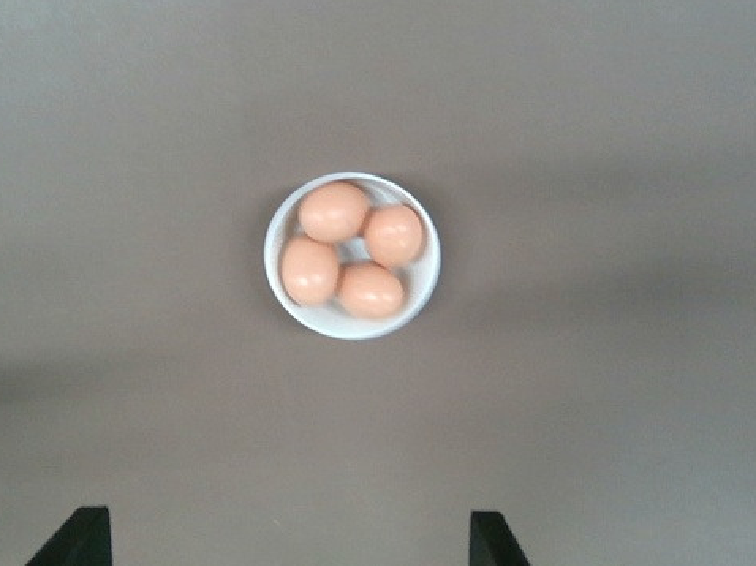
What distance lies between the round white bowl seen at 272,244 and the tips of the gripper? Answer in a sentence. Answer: It measures 28.9 cm.
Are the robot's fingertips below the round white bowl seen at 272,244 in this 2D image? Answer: Yes.
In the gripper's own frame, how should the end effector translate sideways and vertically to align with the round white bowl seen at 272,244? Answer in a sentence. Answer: It's 3.1 cm left and 6.8 cm up in the gripper's frame.
